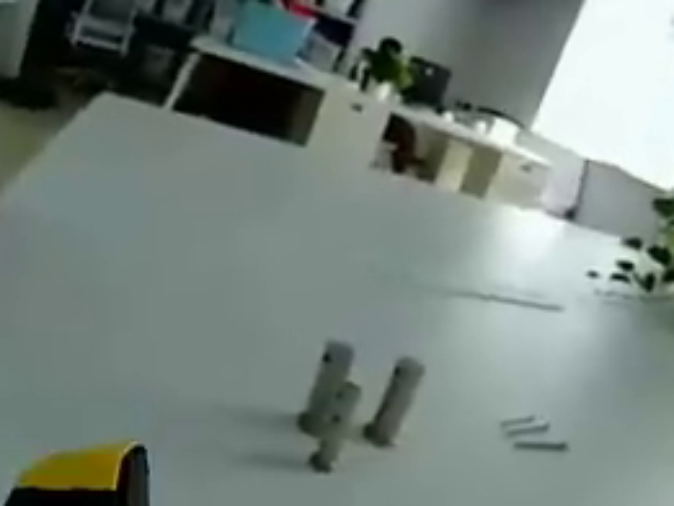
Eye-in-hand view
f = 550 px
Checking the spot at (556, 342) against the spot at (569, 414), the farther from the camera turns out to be the spot at (556, 342).
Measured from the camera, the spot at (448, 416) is 41.8 cm away.
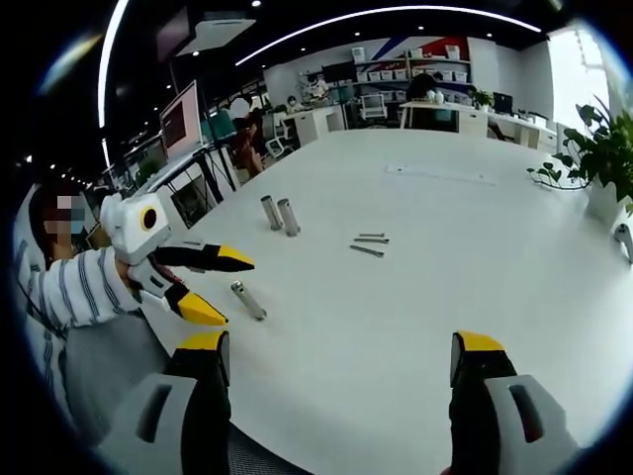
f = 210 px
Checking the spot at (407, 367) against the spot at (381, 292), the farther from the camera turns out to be the spot at (381, 292).
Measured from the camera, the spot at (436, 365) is 15.6 cm away.
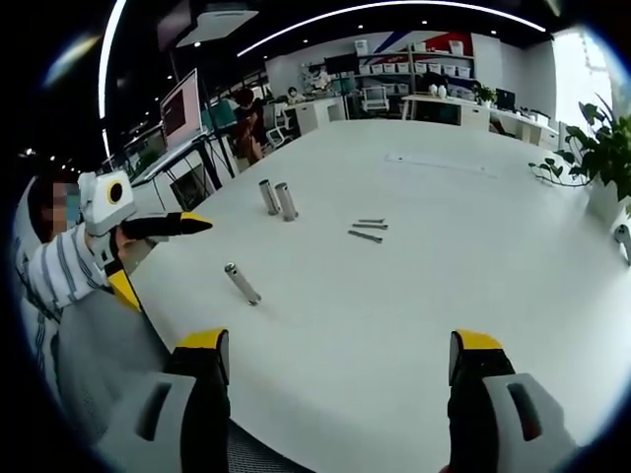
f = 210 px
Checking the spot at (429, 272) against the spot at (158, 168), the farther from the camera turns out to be the spot at (158, 168).
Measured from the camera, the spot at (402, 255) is 25.1 cm away.
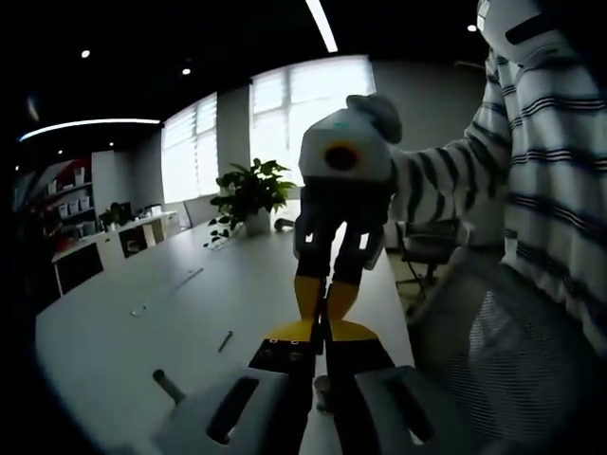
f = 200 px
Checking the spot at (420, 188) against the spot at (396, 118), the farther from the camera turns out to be the spot at (420, 188).
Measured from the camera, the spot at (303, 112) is 230.9 cm away.
